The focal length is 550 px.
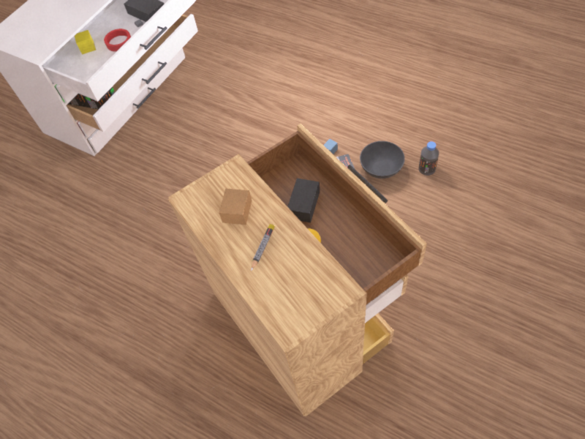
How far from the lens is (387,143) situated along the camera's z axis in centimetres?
204.6

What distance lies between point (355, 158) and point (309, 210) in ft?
2.50

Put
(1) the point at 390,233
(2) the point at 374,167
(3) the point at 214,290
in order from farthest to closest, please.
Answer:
(2) the point at 374,167
(3) the point at 214,290
(1) the point at 390,233

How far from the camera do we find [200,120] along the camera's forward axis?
2.27m

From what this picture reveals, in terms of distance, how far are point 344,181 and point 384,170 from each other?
0.69m

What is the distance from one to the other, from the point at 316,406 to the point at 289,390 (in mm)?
126

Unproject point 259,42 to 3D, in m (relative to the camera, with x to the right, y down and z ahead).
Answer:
(-0.151, -0.801, 2.496)

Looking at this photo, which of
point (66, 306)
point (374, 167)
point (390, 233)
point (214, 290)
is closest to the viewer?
point (390, 233)

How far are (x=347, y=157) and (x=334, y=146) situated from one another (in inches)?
2.72

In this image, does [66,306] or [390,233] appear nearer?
[390,233]

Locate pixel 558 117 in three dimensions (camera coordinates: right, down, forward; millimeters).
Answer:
(1020, -391, 2112)

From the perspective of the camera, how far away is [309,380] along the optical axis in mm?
1373

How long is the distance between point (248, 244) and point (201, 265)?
15.66 inches

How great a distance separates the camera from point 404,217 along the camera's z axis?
1.93 m

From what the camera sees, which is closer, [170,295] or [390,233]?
[390,233]

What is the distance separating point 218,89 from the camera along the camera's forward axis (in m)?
2.36

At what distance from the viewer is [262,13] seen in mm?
2606

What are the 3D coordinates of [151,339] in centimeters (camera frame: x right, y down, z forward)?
(-45.2, 38.7, 177.0)

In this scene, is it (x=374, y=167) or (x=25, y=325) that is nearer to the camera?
(x=25, y=325)

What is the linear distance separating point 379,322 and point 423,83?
1.11 metres

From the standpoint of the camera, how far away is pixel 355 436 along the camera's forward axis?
155.9 cm

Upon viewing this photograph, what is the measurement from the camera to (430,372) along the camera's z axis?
1636 mm

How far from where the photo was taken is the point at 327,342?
125.1 centimetres
